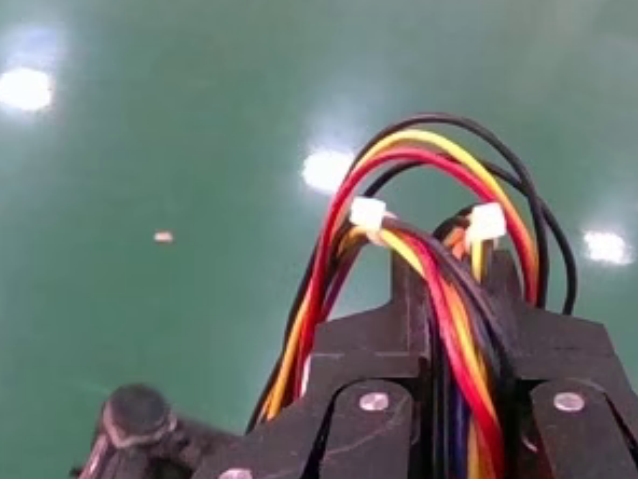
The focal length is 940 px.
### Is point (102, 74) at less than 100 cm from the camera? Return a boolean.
false

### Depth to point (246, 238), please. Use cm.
Somewhere near 201 cm.

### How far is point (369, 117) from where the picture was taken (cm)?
257 cm from the camera.

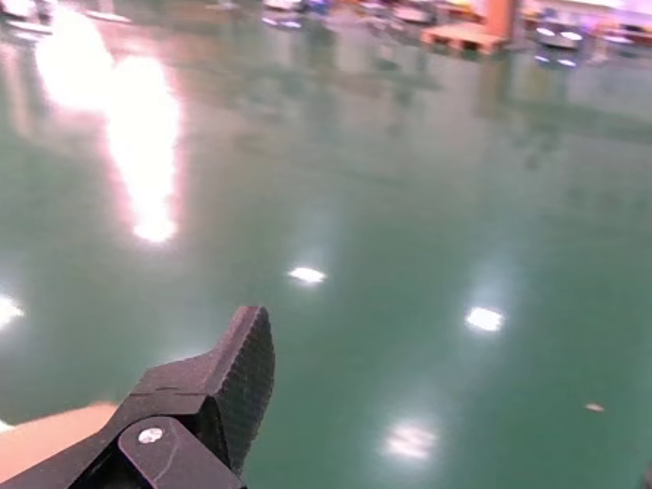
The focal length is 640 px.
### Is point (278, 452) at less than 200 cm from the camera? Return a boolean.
true

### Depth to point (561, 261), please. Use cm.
Somewhere near 260 cm.

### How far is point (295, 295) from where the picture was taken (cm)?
233 cm from the camera.

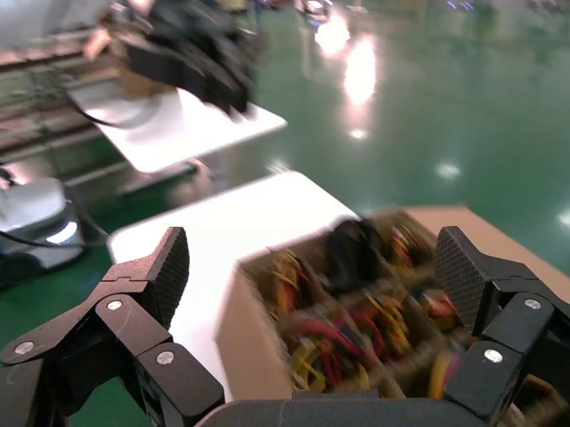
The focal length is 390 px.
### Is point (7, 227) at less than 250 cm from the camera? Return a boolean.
true

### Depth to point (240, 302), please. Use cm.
Somewhere near 45 cm.

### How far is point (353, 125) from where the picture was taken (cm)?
281 cm from the camera.

